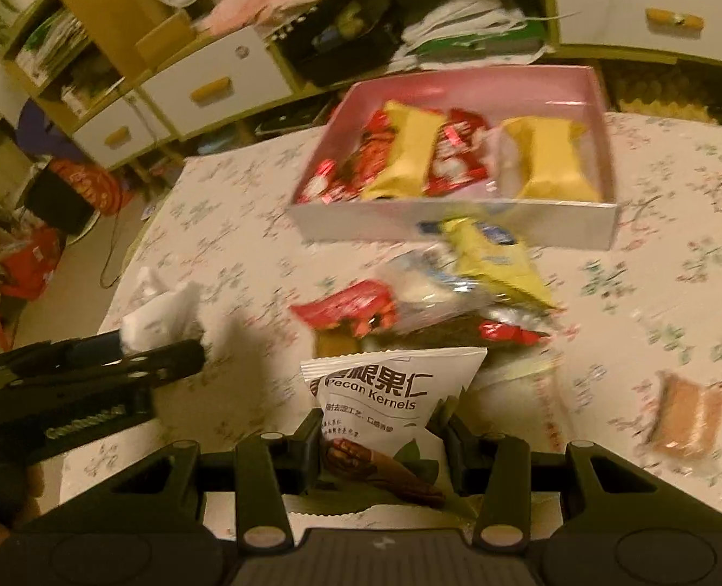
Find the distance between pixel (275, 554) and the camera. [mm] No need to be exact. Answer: 51mm.
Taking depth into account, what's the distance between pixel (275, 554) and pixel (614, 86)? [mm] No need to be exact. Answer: 1020mm.
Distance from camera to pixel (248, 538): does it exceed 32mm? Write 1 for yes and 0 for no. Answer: 1
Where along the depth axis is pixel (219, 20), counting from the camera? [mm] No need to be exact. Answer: 658mm.
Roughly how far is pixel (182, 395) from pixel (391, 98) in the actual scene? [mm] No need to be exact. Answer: 363mm.
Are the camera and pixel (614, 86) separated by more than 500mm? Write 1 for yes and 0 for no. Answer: 1
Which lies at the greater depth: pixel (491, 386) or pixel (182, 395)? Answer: Pixel (182, 395).
